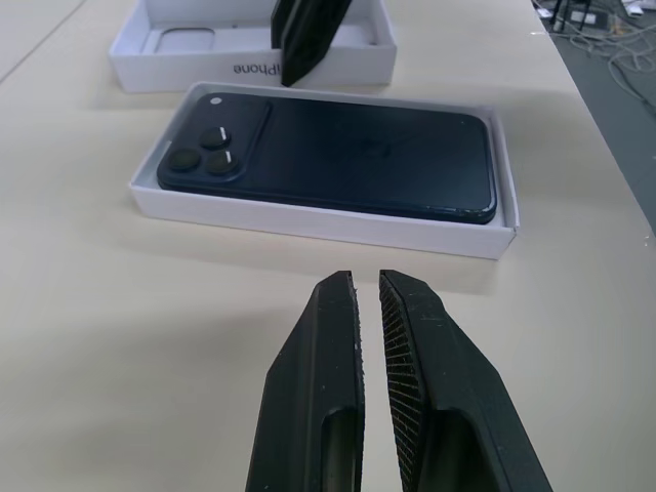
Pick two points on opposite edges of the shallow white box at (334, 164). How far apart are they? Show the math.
True size ≈ 18.1 cm
Edge pixels: (157, 143), (513, 186)
Size in the image = √((513 − 157)² + (186 − 143)²) = 359 px
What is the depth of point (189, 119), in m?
0.222
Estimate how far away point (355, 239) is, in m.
0.190
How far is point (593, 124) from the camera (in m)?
0.252
